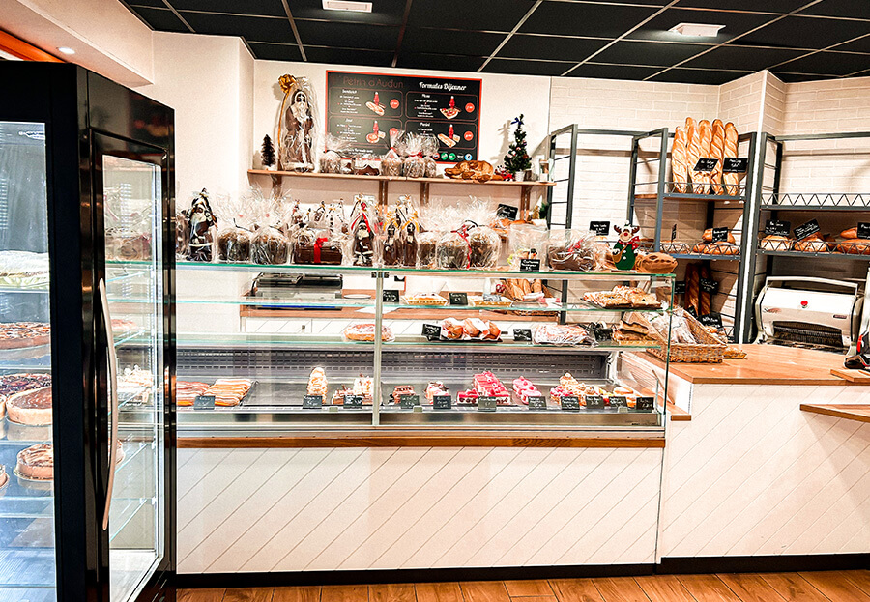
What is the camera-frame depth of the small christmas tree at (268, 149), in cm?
460.9
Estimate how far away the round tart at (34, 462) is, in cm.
158.7
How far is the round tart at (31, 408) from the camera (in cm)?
154.8
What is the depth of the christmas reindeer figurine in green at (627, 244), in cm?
271.7
